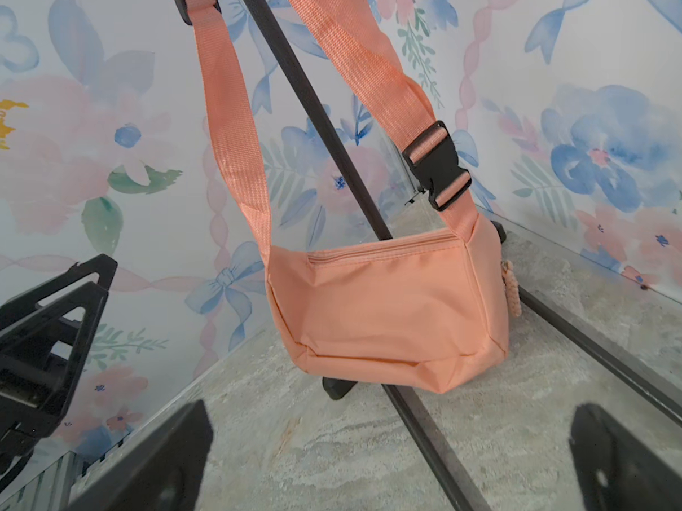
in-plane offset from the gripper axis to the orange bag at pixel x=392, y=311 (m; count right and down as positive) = [-0.007, 0.188]
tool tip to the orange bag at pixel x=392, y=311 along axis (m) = 0.259
